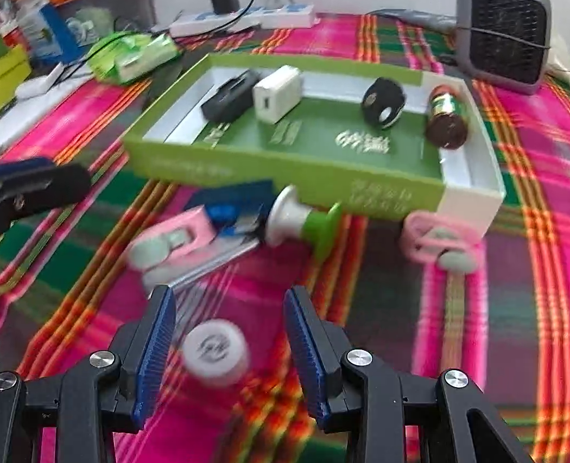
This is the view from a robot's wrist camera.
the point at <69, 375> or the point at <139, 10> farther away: point at <139, 10>
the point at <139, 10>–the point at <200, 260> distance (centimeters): 67.9
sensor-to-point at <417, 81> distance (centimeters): 25.4
